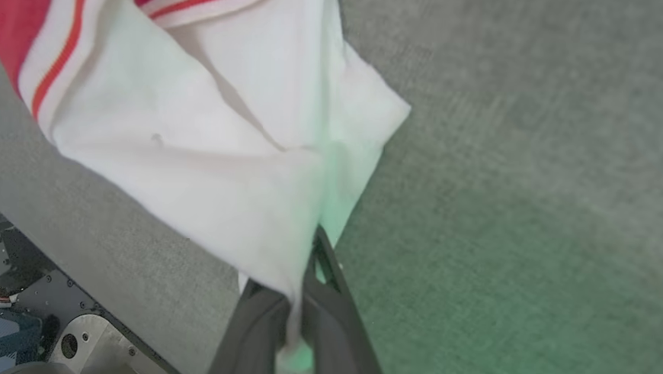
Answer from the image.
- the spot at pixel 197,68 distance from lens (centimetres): 10.7
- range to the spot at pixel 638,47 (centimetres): 8.9
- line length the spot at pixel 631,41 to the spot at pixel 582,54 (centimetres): 1.0
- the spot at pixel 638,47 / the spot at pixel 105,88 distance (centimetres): 13.3
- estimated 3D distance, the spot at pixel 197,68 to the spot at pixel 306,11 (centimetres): 3.6
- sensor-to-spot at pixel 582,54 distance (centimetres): 9.2
